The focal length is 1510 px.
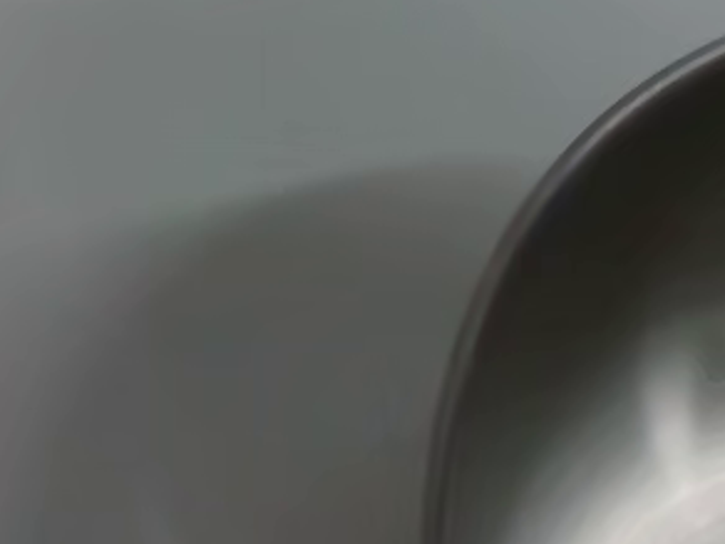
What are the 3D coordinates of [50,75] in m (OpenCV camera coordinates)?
(-0.063, -0.040, 0.300)

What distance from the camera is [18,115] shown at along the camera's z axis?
0.294m

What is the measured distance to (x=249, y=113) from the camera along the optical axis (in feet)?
1.007

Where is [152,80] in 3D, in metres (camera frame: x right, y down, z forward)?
(-0.043, -0.039, 0.305)

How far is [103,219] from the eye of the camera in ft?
0.949

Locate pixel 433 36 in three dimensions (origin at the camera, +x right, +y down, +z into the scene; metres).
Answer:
(0.015, -0.051, 0.328)

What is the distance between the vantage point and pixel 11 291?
281 millimetres

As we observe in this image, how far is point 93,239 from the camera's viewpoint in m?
0.288

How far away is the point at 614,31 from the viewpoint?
0.340 metres

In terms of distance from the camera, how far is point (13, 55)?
300mm

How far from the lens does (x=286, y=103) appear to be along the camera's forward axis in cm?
31.1

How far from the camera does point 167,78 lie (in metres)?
0.306
